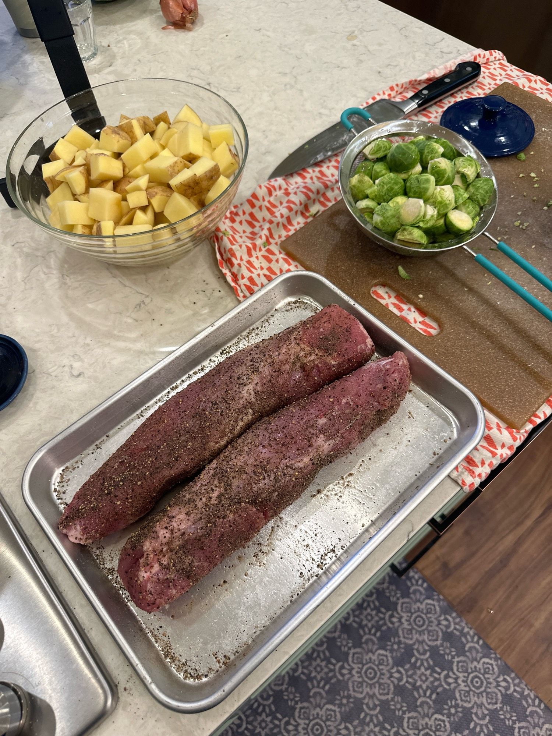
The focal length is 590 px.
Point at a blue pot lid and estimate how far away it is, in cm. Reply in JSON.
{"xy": [490, 124], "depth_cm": 66.2}
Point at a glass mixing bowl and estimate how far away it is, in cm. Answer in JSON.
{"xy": [92, 123], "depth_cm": 62.3}
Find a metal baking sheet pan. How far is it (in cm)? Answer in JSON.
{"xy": [291, 540], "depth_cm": 45.2}
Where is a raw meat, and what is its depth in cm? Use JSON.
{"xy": [213, 418], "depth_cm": 46.8}
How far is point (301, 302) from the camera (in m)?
0.56
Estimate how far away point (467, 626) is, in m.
0.73
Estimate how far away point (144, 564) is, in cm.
41.6
